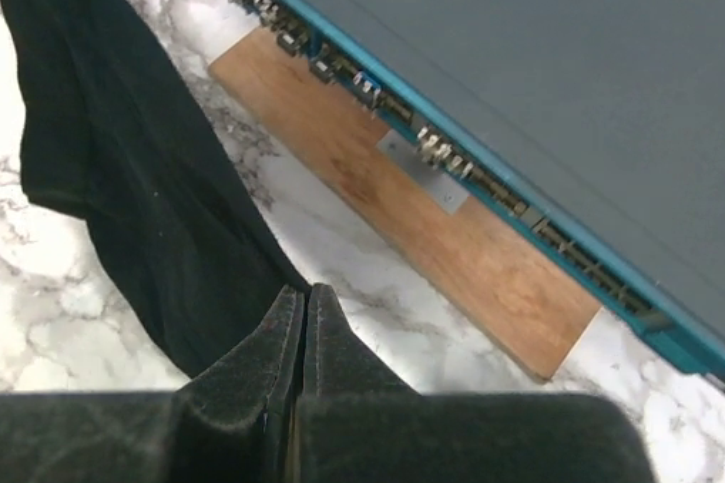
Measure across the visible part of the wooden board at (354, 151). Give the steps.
True size: about 43.6 cm
Endpoints: (236, 46), (573, 345)
Apparent size = sqrt((573 - 236)^2 + (345 - 46)^2) = 451 px
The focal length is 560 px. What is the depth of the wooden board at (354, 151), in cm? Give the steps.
Distance from the camera = focal length * true size / apparent size = 560 * 43.6 / 451 = 54.1 cm
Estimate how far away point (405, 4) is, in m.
0.259
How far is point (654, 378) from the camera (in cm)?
54.8
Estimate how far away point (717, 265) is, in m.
0.221
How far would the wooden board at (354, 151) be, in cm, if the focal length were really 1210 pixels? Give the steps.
Distance from the camera = focal length * true size / apparent size = 1210 * 43.6 / 451 = 117.0 cm
